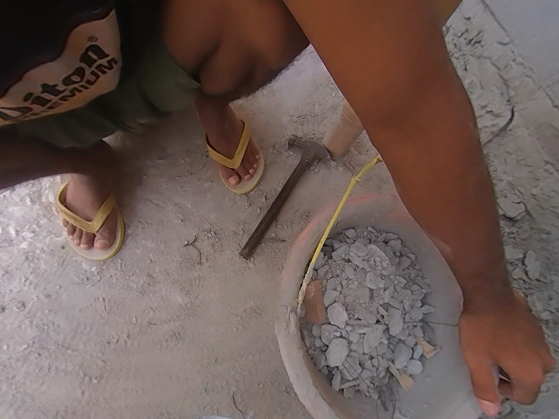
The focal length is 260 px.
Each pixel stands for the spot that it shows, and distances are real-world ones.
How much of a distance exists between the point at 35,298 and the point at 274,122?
602 millimetres

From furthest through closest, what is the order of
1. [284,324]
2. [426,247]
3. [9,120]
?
[426,247] → [284,324] → [9,120]

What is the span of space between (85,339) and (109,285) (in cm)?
10.1

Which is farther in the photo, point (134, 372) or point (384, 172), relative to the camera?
point (384, 172)

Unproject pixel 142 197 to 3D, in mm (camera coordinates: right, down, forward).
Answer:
(-292, -25, 551)

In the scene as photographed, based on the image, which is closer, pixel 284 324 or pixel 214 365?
pixel 284 324

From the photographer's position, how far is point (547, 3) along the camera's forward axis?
18.67 inches

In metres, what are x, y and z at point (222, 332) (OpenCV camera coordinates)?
(-0.108, 0.234, 0.492)

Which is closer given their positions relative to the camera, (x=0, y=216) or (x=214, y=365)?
(x=214, y=365)

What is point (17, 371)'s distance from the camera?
18.52 inches

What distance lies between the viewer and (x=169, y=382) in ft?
1.549

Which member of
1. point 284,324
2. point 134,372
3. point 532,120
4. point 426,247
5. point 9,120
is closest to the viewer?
point 9,120

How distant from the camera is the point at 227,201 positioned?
555mm

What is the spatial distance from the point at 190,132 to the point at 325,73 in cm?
35.3

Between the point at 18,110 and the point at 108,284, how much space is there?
402 millimetres

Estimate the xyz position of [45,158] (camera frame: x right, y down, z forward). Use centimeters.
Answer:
(-33.1, -7.2, 36.6)

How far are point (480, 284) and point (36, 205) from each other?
0.775m

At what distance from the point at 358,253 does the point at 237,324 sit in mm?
283

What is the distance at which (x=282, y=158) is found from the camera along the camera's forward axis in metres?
0.582

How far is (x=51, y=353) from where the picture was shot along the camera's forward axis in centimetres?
47.8

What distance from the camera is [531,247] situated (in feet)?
1.844

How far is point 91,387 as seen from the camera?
467 mm

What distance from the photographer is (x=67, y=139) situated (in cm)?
36.5
